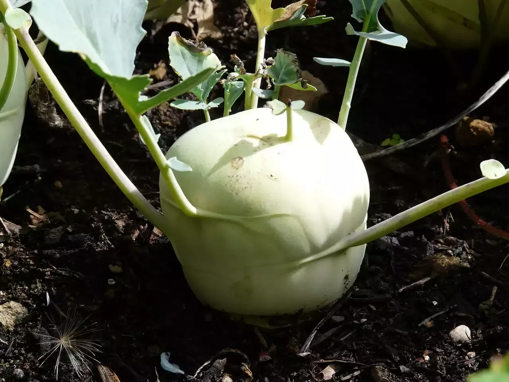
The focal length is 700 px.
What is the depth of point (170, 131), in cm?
43.5
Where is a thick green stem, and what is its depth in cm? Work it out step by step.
Location: (352, 83)
Endpoints: (340, 127), (363, 37)
Span in the image = sqrt((363 - 340)**2 + (127 - 37)**2) = 93 px
Actual span ~ 4.5 cm
Distance = focal length * actual span / span in the image = 700 * 4.5 / 93 = 33.9 cm
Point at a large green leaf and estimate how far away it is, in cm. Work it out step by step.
Location: (194, 63)
Endpoints: (171, 34), (213, 86)
Span in the image = sqrt((213 - 171)**2 + (86 - 34)**2) = 67 px
Actual span ~ 3.1 cm
Distance = focal length * actual span / span in the image = 700 * 3.1 / 67 = 32.4 cm
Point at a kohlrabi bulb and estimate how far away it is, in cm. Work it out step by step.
Location: (268, 212)
Endpoints: (259, 314), (276, 115)
Span in the image = sqrt((276 - 259)**2 + (314 - 115)**2) = 200 px
Actual span ~ 9.0 cm
Distance = focal length * actual span / span in the image = 700 * 9.0 / 200 = 31.5 cm
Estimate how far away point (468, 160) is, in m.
0.414
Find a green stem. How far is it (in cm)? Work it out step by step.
Location: (161, 163)
Endpoints: (117, 94), (192, 215)
Span in the image = sqrt((192 - 117)**2 + (215 - 94)**2) = 142 px
Actual span ~ 5.7 cm
Distance = focal length * actual span / span in the image = 700 * 5.7 / 142 = 28.1 cm
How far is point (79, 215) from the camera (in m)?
0.392
